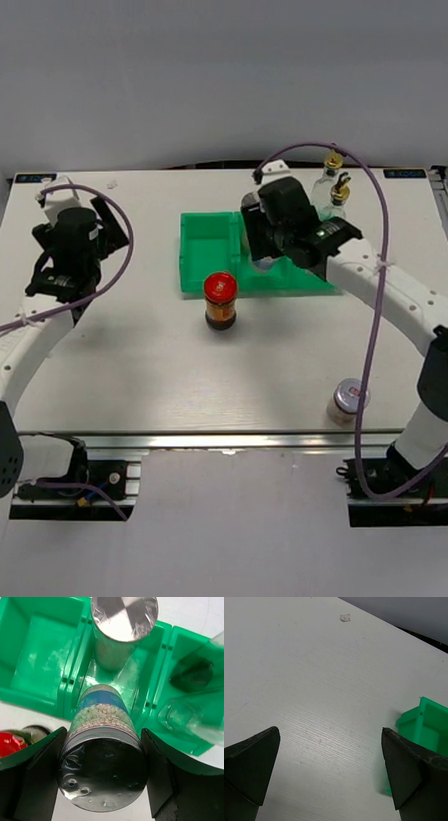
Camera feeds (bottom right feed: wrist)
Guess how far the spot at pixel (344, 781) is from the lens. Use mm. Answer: 335 millimetres, roughly.
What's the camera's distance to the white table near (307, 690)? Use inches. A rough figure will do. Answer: The depth is 15 inches.
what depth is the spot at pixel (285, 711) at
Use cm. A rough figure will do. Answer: Somewhere near 35 centimetres.
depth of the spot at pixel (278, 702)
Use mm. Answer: It's roughly 351 millimetres from the lens.
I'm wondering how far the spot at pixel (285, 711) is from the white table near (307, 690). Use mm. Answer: Estimated: 61 millimetres.
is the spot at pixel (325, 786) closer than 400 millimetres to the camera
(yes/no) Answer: Yes.
